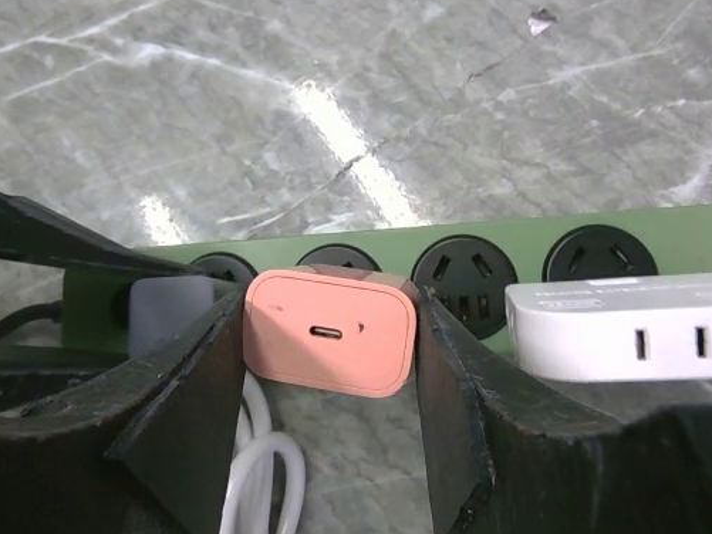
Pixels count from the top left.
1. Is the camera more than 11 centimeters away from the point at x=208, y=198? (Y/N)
Y
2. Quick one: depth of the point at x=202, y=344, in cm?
10.6 centimeters
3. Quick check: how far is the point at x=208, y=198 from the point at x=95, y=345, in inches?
3.1 inches
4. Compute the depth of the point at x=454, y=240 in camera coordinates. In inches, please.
7.6 inches
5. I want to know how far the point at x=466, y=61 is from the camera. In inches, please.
9.5 inches
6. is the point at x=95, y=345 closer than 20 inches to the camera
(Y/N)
Y
